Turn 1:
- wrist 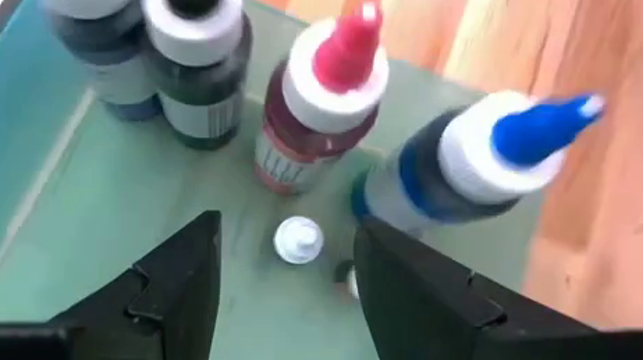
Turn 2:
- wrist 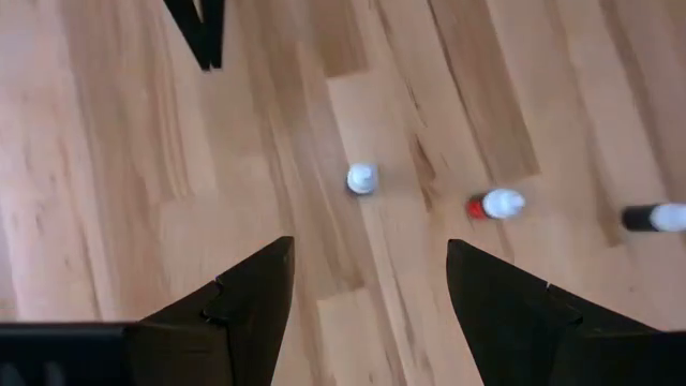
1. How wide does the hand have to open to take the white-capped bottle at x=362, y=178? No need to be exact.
Close to 0.02m.
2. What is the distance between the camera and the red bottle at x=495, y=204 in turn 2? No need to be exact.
Roughly 0.21m.
